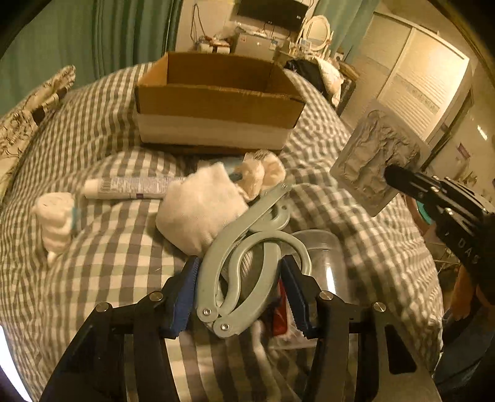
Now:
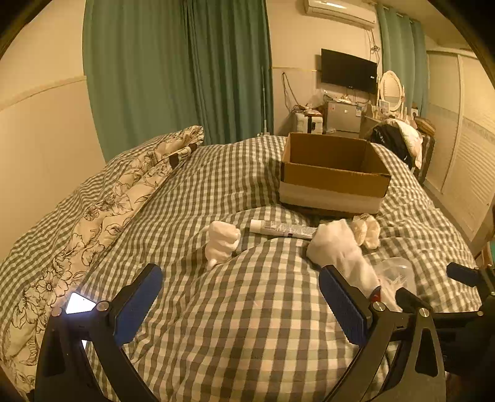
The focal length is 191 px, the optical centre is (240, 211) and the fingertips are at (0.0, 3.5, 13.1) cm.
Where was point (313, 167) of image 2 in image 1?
[183, 88]
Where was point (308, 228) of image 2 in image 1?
[169, 180]
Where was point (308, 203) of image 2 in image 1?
[178, 139]
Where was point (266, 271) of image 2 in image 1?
[96, 273]
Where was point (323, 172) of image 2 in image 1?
[199, 94]
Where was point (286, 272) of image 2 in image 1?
[122, 273]
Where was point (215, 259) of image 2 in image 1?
[53, 252]
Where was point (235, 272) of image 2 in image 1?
[65, 277]
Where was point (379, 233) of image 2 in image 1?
[284, 177]
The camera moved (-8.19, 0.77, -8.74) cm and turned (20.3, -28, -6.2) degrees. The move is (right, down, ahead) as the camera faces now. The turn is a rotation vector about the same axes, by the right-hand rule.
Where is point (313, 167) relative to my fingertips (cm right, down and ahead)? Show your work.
Match in image 1: (183, 88)
Lens distortion: too large to triangulate
Depth by eye ≈ 30.0 cm
Right of the camera ≈ 12.4 cm
Down from the camera ≈ -7.5 cm
Offset = (right, down, depth) - fingertips = (12.4, -7.5, 30.0) - (0.0, 3.5, 13.1) = (12.4, -11.0, 16.9) cm
Would closing now pinch that exact spot? no
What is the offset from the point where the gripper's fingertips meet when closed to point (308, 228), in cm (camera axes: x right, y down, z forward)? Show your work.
Match in image 1: (169, 180)
Lens distortion: too large to triangulate
Depth by eye ≈ 28.2 cm
Right of the camera ≈ 10.6 cm
Down from the camera ≈ 2.5 cm
Offset = (right, down, depth) - fingertips = (10.6, 2.5, 28.2) - (0.0, 3.5, 13.1) = (10.6, -1.0, 15.1) cm
Would closing now pinch that exact spot? no
